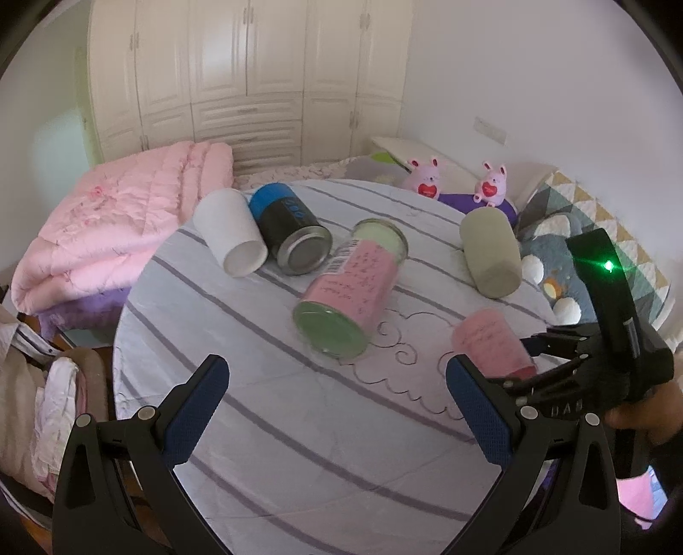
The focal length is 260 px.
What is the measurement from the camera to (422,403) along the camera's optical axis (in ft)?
0.64

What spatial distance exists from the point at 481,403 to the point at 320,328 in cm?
14.3

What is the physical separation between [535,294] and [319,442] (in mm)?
343

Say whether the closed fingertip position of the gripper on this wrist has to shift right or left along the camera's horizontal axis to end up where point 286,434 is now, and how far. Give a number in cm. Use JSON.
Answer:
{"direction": "left", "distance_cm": 3.7}

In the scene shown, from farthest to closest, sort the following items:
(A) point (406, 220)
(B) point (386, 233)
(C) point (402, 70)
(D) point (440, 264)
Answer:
(C) point (402, 70), (A) point (406, 220), (D) point (440, 264), (B) point (386, 233)

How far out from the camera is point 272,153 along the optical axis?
1755 millimetres

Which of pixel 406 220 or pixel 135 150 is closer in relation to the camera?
pixel 406 220

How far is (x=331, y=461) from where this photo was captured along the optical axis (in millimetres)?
158

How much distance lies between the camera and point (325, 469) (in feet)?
0.50

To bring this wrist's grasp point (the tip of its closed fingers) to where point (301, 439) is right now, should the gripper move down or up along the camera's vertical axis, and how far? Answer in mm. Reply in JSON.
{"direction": "down", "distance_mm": 83}

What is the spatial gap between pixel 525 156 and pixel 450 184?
0.43m

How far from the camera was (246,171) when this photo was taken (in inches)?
69.65

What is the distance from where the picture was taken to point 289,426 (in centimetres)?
17.5

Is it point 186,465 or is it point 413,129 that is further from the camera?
point 413,129

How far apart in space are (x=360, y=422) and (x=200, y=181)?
106.2cm

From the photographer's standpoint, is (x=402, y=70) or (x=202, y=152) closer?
(x=202, y=152)

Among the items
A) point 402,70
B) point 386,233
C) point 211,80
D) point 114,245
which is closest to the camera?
point 386,233

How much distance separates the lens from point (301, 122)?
1.66 metres

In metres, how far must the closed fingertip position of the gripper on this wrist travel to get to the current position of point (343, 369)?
0.09

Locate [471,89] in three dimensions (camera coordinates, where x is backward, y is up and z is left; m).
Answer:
(-1.062, 1.097, -0.775)

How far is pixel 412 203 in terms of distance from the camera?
427 mm

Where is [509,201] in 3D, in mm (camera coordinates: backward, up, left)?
(-845, 316, -687)

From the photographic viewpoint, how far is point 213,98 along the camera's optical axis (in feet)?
4.34

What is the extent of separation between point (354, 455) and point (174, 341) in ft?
0.62

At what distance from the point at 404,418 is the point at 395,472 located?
0.05 m

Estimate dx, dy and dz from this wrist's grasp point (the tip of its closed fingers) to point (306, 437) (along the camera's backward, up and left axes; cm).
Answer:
(-3.9, -8.2, 2.2)

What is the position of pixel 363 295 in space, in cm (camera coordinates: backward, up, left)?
(-19.9, -1.1, -2.1)
